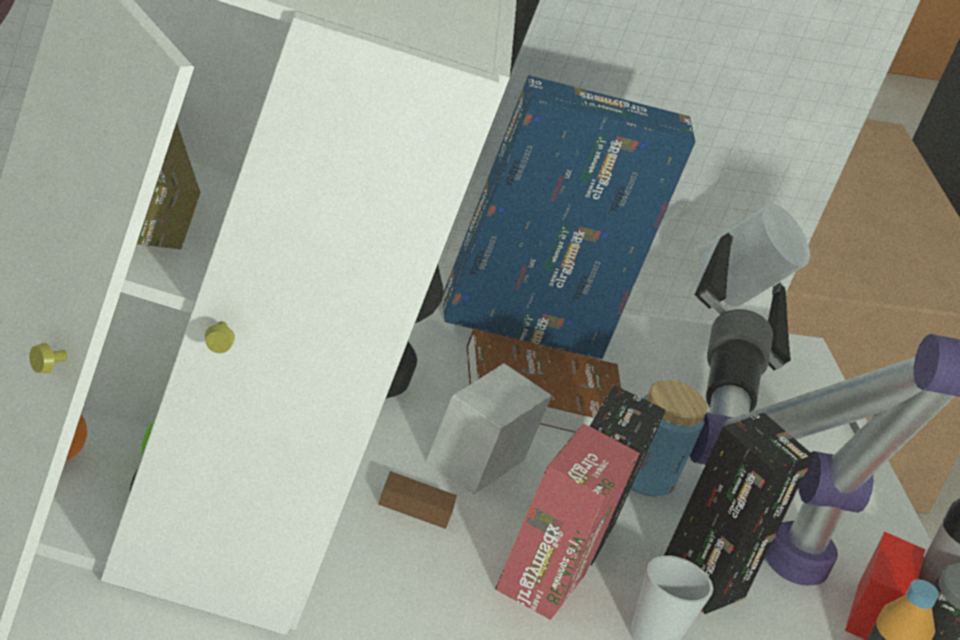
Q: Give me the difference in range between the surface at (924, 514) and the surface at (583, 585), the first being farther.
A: 1.78 metres.
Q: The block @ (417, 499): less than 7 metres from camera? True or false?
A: True.
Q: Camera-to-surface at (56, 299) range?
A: 2.93 metres.
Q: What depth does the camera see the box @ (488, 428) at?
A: 3.49 metres.
